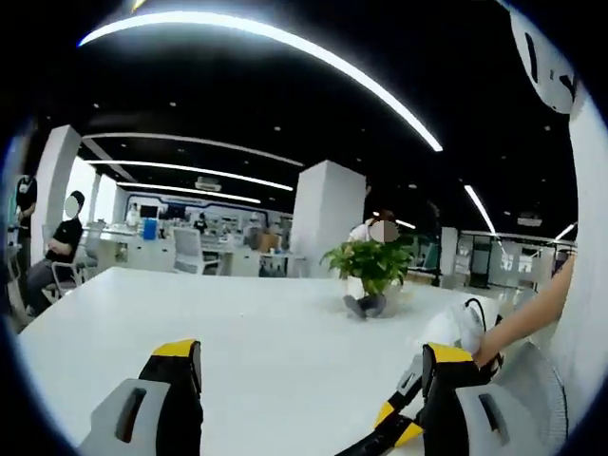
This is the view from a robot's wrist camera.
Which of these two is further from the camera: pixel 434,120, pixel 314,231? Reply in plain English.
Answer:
My answer is pixel 314,231.
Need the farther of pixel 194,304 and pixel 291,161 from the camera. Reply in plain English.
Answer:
Pixel 291,161 is farther.
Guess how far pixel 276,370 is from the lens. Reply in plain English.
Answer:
0.34 m, roughly.
